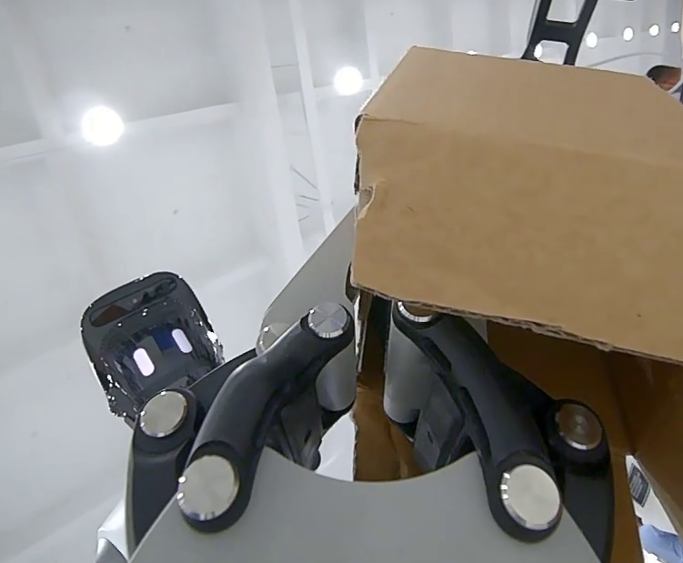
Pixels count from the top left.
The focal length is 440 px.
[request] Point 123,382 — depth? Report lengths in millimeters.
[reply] about 590 mm
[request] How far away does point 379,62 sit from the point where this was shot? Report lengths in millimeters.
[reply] about 4052 mm
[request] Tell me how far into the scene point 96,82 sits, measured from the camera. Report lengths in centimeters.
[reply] about 313.2 cm
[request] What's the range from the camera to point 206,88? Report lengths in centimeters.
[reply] about 352.2 cm
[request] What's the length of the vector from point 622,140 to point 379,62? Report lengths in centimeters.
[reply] about 448.2 cm
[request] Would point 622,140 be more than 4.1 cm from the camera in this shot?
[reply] yes
